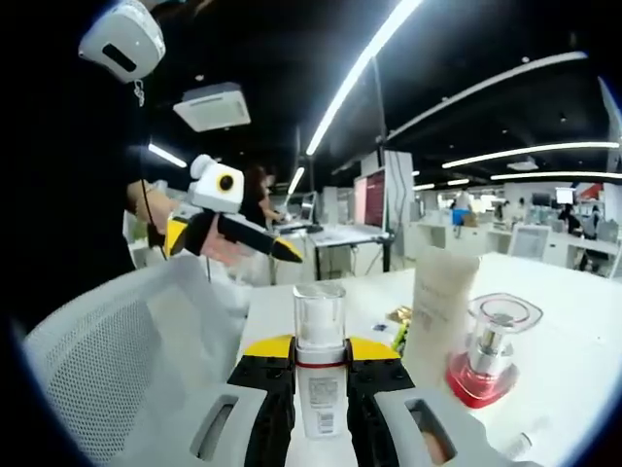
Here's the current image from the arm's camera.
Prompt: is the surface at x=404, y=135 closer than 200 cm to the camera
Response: No

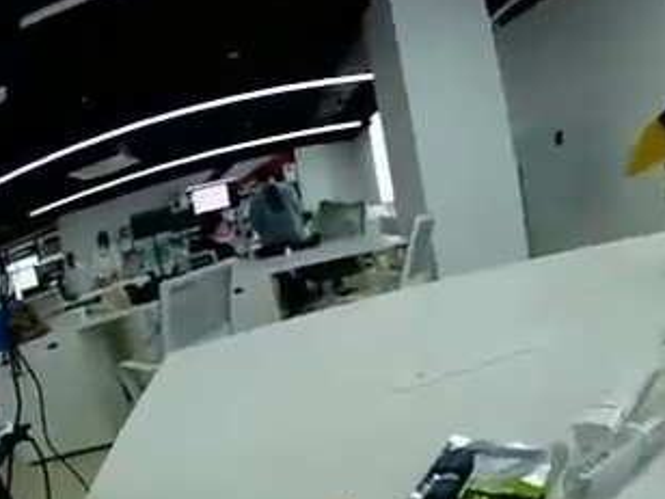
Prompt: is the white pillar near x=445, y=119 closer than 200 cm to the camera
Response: No

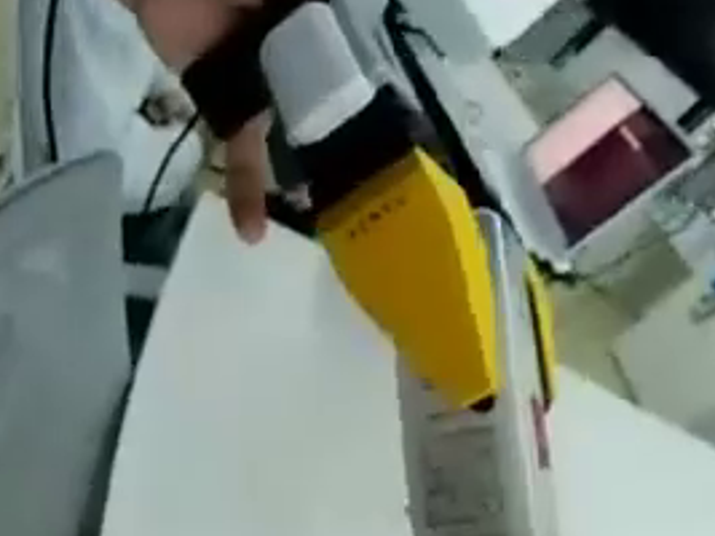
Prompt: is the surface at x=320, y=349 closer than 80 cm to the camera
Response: Yes

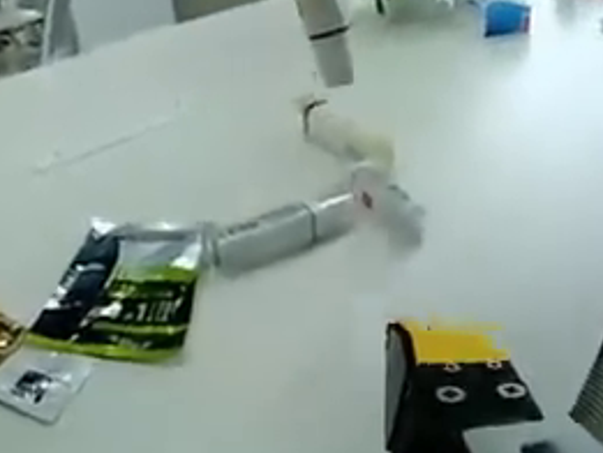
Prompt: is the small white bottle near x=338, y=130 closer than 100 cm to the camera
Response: Yes

